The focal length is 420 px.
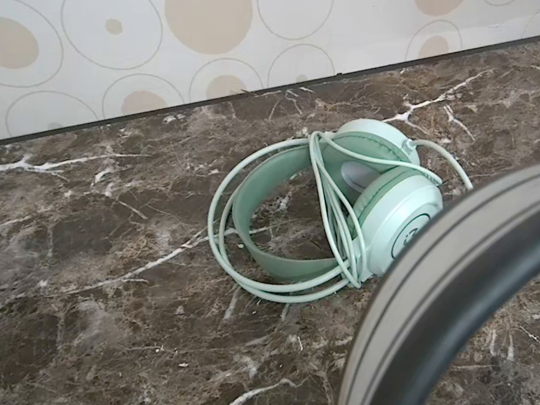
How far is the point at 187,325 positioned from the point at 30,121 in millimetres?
355

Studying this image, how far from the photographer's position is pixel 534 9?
2.059 feet

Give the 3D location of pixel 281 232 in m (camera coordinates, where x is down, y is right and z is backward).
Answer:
(0.030, 0.016, -0.457)

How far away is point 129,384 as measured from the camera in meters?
0.384

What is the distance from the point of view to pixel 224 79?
61.1 cm

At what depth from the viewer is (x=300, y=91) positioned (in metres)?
0.590

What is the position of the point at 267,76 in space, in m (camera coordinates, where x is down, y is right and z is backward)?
(-0.171, 0.003, -0.621)

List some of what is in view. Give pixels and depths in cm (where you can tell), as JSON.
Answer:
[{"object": "pale green cable", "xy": [214, 232]}, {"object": "grey headband", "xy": [405, 274], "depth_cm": 8.0}]

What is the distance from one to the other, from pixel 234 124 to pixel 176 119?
0.075 meters

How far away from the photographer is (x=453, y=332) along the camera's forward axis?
0.058 meters

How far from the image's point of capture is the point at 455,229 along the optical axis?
0.242ft

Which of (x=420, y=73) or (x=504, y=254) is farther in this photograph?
(x=420, y=73)

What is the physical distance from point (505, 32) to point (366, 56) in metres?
0.253

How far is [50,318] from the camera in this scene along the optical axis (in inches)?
16.95

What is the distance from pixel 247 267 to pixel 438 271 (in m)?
0.375

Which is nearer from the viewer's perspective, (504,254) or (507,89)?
(504,254)

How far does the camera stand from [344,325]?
38.8 centimetres
